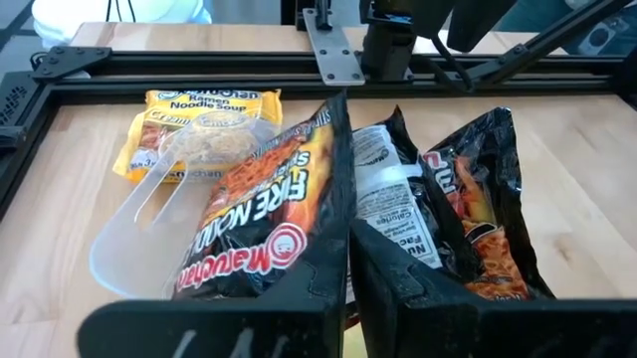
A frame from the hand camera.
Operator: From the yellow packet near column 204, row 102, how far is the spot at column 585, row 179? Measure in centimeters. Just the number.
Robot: 40.7
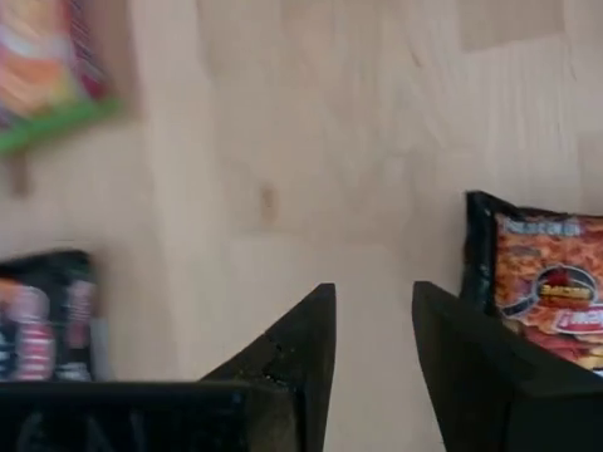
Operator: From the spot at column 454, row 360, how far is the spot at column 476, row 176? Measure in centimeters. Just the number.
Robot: 13.9
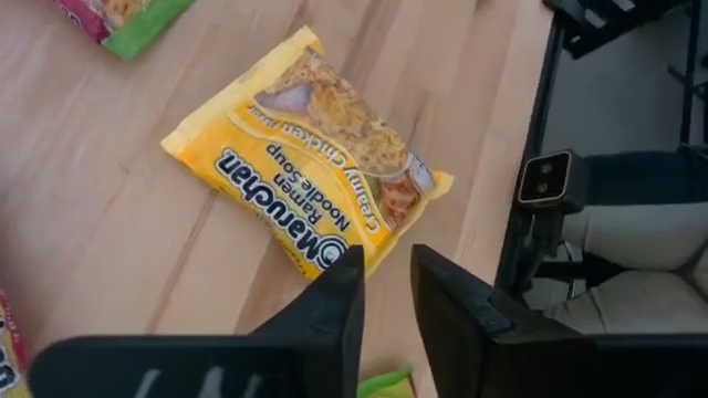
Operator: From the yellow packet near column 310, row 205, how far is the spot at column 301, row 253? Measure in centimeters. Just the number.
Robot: 2.9
